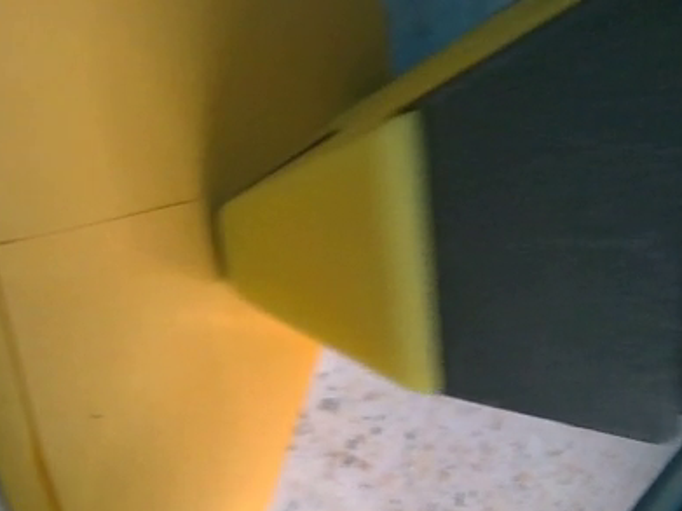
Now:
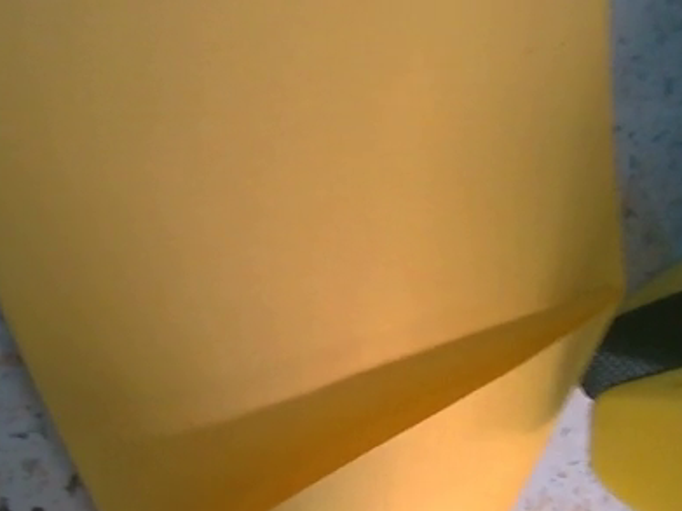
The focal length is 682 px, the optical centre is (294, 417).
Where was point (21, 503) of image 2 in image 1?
out of view
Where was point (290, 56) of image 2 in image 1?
out of view
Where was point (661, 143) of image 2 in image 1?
out of view
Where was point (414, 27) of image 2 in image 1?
out of view
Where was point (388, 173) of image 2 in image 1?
out of view
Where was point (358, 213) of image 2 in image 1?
out of view
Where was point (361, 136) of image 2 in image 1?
out of view
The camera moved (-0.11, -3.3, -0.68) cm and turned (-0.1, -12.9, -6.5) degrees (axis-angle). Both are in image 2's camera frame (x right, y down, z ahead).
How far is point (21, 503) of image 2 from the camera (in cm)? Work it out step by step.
In image 1: out of view, so can't triangulate
Depth ≈ 8.5 cm
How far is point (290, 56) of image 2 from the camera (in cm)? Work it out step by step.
In image 1: out of view, so can't triangulate
Depth ≈ 8.7 cm
